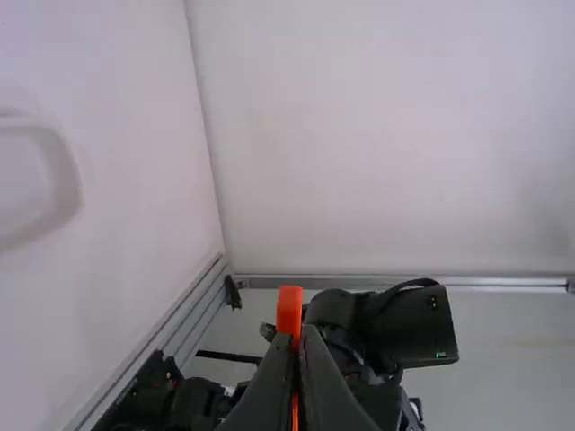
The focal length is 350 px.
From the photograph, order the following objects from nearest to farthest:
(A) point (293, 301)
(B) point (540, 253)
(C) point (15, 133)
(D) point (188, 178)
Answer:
(A) point (293, 301), (C) point (15, 133), (D) point (188, 178), (B) point (540, 253)

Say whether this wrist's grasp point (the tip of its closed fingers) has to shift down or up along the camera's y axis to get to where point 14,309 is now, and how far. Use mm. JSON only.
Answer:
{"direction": "down", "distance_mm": 77}

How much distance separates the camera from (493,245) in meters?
0.937

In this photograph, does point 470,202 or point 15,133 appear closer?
point 15,133

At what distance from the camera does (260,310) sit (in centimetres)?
108.0

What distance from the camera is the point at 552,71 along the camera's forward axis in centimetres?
78.3

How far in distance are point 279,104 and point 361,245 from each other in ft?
1.464

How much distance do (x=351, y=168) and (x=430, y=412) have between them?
2.007 feet

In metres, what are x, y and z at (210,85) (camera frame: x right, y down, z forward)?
(-0.225, -0.354, 0.928)

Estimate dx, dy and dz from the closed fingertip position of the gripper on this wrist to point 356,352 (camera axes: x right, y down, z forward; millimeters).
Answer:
(47, 69, 176)

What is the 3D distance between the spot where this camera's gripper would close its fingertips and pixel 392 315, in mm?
197

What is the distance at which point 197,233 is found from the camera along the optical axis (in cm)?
90.4

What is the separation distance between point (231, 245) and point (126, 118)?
51.8 cm

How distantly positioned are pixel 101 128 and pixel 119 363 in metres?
0.401

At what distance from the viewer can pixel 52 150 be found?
460 mm

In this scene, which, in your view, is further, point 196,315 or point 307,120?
point 307,120

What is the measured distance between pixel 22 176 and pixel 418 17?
820 mm

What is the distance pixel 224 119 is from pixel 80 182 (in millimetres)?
528

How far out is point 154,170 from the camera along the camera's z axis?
0.728 meters

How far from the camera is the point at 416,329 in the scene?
0.261 metres

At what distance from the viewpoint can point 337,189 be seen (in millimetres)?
955

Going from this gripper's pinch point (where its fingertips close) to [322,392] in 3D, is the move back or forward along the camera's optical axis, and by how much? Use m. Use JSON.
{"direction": "back", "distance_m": 0.034}

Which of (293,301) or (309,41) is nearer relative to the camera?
(293,301)

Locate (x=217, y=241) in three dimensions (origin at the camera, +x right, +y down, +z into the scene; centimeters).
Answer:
(-22.8, 6.8, 103.4)

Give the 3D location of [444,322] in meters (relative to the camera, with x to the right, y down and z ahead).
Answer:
(0.108, 0.076, 0.254)

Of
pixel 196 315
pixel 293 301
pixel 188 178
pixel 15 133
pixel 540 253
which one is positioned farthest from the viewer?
pixel 540 253

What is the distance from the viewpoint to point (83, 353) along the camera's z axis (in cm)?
52.7
